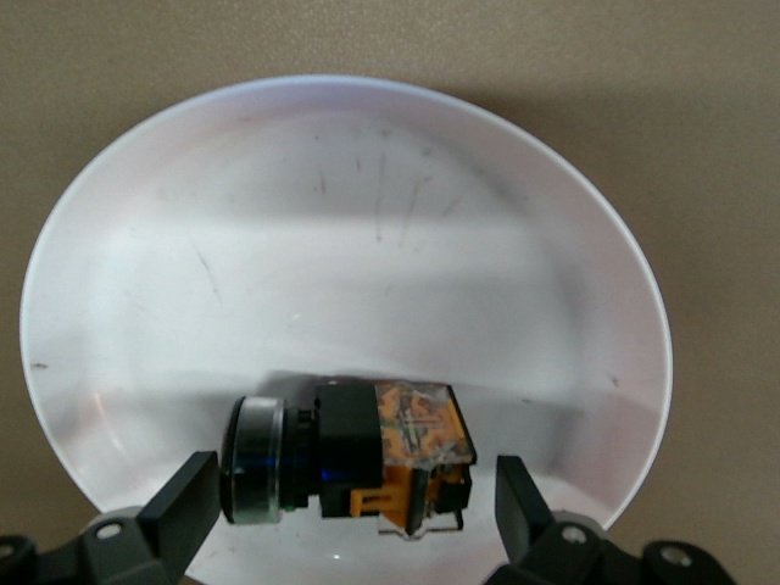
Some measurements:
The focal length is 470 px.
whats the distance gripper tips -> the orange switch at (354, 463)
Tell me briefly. 44 mm.
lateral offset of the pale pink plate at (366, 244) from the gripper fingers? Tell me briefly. Looks like 3 mm to the right.
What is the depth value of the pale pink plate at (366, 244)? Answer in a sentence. Its depth is about 134 mm.
